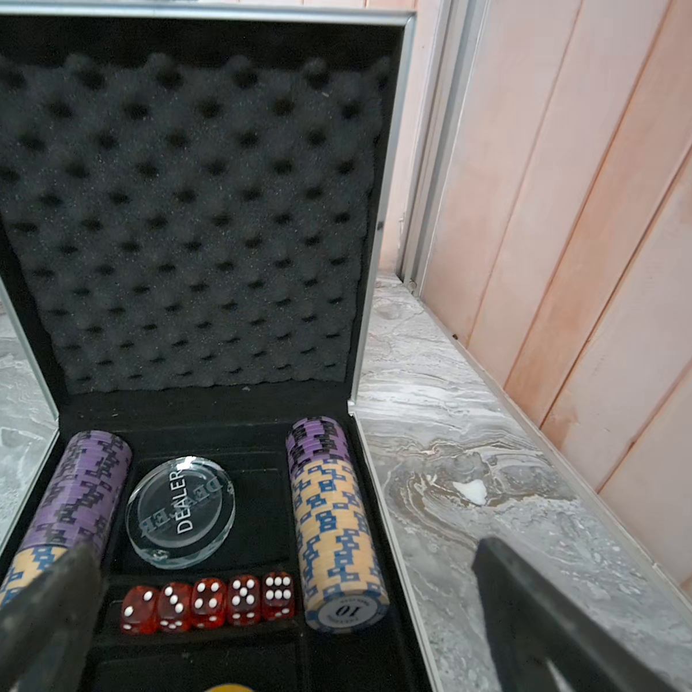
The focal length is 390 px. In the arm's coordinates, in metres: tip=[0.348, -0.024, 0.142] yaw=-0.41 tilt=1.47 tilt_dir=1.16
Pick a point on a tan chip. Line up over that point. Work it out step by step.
Tan chip: pixel (349, 612)
Going straight down, the gripper lands: below the image
Offset right in the image ≈ 0.025 m
Offset up in the image ≈ 0.035 m
Image right, in the arm's axes = (cos(yaw), sin(yaw)) = (cos(-0.41), sin(-0.41)) = (0.917, -0.399)
Image up, in the arm's axes = (-sin(yaw), cos(yaw)) = (0.399, 0.917)
Move = offset right * image right + offset up * image up = 0.025 * (0.917, -0.399) + 0.035 * (0.399, 0.917) = (0.037, 0.022) m
Goal = tip + move = (0.348, -0.024) + (0.037, 0.022) = (0.385, -0.002) m
Length of the move = sqrt(0.037^2 + 0.022^2) = 0.043 m
Lined up to begin with (within 0.02 m)? 0.043 >= 0.02, so no
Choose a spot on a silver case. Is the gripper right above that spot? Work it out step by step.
Silver case: pixel (386, 179)
Going straight down, the gripper lands: below the image
Offset right in the image ≈ 0.048 m
Offset up in the image ≈ 0.159 m
Image right, in the arm's axes = (cos(yaw), sin(yaw)) = (cos(-0.41), sin(-0.41)) = (0.917, -0.399)
Image up, in the arm's axes = (-sin(yaw), cos(yaw)) = (0.399, 0.917)
Move = offset right * image right + offset up * image up = 0.048 * (0.917, -0.399) + 0.159 * (0.399, 0.917) = (0.107, 0.127) m
Goal = tip + move = (0.348, -0.024) + (0.107, 0.127) = (0.455, 0.103) m
Length of the move = sqrt(0.107^2 + 0.127^2) = 0.166 m
Lined up (within 0.02 m)? 0.166 >= 0.02, so no
